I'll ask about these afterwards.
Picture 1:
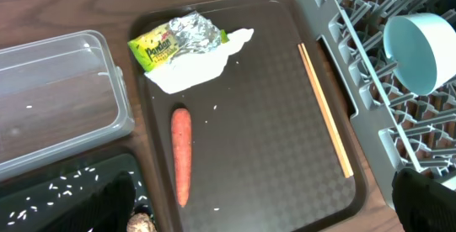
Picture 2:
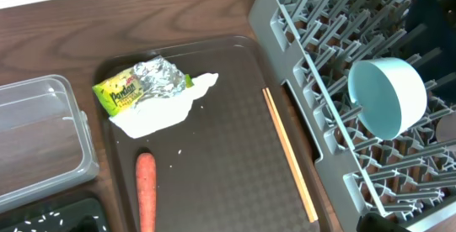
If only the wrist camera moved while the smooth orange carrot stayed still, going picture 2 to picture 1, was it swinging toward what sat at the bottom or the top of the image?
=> the bottom
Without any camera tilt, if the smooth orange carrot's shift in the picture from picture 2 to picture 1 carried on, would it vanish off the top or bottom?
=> top
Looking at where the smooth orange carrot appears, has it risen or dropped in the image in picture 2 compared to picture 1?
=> dropped
